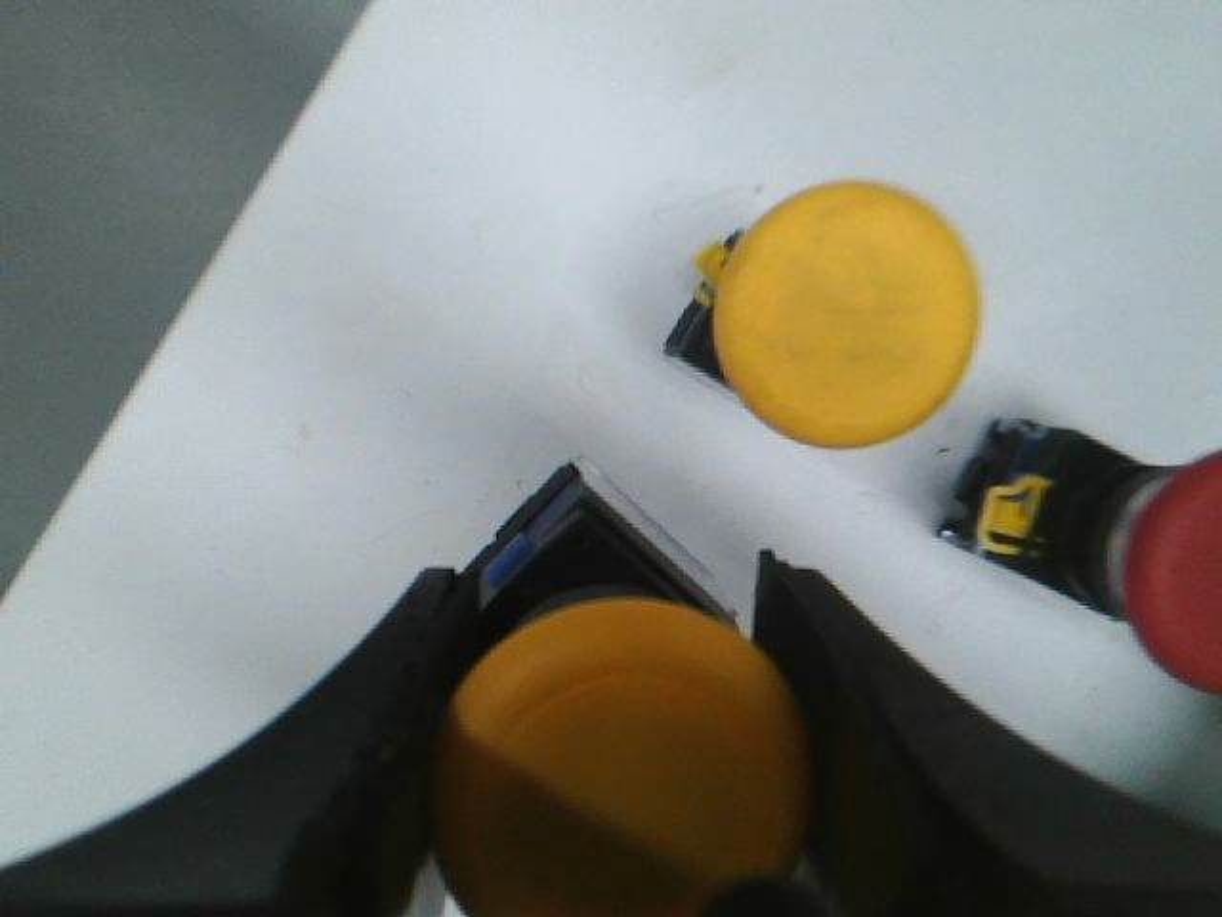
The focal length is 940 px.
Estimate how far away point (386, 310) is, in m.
0.204
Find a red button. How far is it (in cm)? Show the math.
Position in the image: (1173, 564)
Edges: (1173, 476), (1173, 673)
Apparent size = 673 − 476 = 197 px
Physical size ≈ 3.0 cm
Distance from the camera = focal length × physical size / apparent size = 940 × 3.0 / 197 = 14.3 cm
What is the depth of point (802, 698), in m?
0.094
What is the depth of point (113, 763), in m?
0.210
